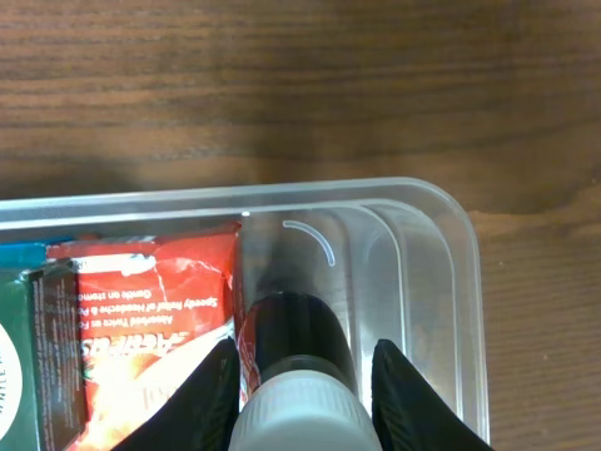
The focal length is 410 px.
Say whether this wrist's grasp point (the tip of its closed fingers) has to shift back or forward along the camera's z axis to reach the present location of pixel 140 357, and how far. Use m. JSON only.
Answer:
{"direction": "forward", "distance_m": 0.053}

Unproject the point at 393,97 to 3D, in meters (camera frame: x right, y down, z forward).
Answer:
(0.044, -0.061, 0.191)

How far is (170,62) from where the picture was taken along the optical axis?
18.1cm

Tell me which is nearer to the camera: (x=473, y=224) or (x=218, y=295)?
(x=218, y=295)

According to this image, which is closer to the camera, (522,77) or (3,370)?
(3,370)

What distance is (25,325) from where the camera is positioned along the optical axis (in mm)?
121

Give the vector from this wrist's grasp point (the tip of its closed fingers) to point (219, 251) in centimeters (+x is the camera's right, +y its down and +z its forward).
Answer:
(-3.1, -2.5, 5.5)

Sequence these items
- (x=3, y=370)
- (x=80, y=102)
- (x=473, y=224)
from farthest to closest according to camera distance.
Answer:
(x=473, y=224) > (x=80, y=102) > (x=3, y=370)

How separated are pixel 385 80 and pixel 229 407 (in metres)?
0.160

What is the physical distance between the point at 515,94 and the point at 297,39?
0.109 m

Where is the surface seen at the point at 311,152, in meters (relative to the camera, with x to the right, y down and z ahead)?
(0.005, -0.034, 0.189)

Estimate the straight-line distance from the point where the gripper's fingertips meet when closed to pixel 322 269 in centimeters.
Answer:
9.9

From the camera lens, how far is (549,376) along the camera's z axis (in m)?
0.209

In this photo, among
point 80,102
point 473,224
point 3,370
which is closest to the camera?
point 3,370

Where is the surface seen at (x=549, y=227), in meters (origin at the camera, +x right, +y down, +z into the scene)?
(0.126, 0.001, 0.203)

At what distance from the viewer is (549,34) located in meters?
0.195

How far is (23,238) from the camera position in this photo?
0.583 ft

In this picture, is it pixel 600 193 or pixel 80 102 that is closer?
pixel 80 102

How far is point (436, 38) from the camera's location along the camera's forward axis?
191 mm

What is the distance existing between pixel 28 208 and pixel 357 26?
169mm

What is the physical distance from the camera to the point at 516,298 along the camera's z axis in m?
0.204

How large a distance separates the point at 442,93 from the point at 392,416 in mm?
161

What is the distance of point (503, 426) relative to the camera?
0.209 m

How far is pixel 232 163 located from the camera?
0.611 feet

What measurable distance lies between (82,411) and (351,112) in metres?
0.162

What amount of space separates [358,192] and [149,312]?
4.12 inches

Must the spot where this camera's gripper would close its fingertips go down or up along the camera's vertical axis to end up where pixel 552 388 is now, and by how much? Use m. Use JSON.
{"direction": "down", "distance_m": 0.052}
